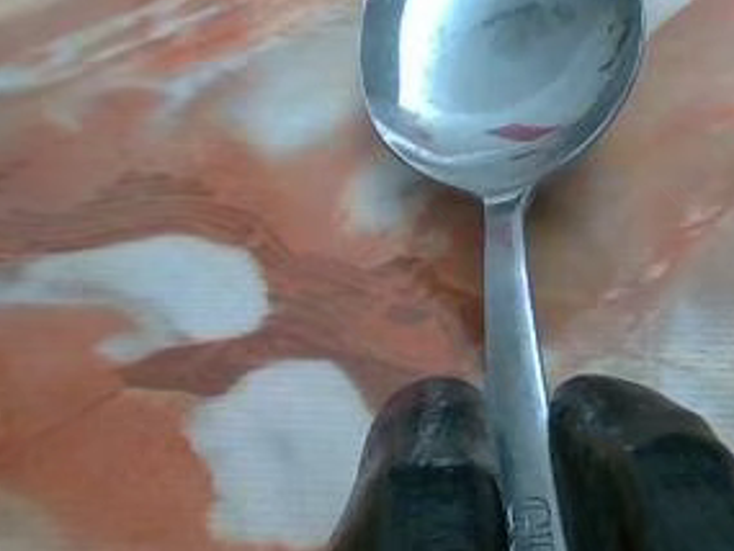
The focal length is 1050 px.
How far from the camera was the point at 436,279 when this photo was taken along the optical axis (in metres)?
0.145

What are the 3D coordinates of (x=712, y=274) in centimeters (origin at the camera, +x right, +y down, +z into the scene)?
(4.7, 0.0, 14.2)

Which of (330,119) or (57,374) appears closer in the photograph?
(57,374)

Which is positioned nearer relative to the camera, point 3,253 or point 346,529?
point 346,529

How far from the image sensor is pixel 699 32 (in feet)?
0.621

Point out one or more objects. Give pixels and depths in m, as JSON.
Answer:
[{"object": "spoon", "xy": [503, 16], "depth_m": 0.156}]

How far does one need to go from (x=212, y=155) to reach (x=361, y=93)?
2.8 cm

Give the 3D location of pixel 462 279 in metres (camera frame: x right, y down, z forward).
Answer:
(0.013, 0.001, 0.145)

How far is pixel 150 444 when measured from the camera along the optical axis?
0.129m

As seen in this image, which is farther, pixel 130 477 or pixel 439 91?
pixel 439 91

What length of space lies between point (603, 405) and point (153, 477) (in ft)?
0.188

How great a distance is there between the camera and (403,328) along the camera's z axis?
139 mm

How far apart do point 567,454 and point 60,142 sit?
116 millimetres

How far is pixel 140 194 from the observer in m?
0.167

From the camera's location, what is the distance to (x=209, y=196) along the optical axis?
0.538ft

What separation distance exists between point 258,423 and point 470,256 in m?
0.039

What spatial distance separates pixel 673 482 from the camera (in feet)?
0.239

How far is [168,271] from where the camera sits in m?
0.152
